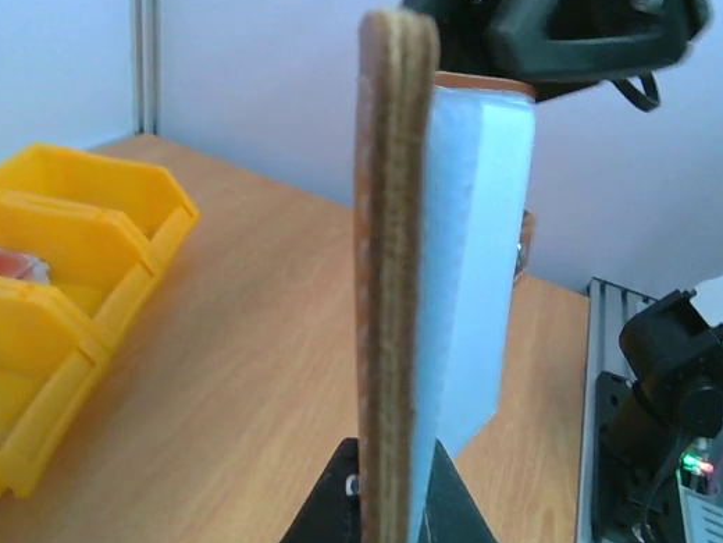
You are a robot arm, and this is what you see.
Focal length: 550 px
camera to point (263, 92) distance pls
31 inches.
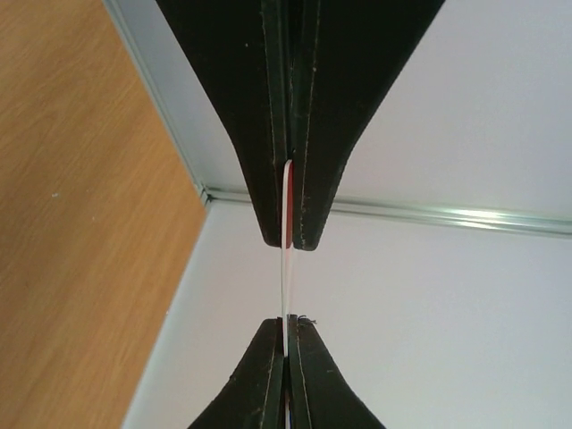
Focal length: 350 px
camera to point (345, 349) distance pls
22 inches.
